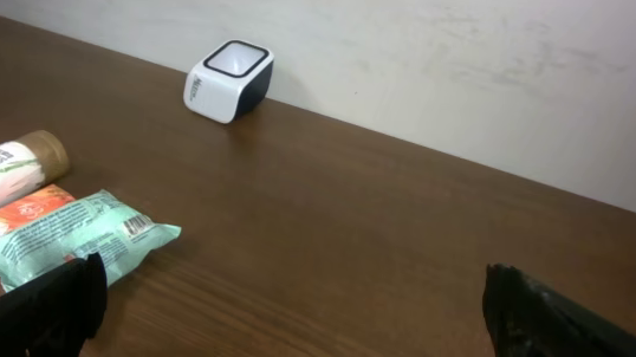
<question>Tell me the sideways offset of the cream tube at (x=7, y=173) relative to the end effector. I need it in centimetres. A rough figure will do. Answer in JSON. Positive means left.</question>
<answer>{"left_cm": 23}</answer>
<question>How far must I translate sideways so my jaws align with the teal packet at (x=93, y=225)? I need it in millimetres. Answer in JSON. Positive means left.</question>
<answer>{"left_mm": 143}</answer>
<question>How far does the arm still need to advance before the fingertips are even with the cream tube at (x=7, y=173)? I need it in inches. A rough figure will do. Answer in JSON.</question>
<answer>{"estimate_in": 8}</answer>
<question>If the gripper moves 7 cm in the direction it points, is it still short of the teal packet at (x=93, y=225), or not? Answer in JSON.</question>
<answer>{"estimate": true}</answer>
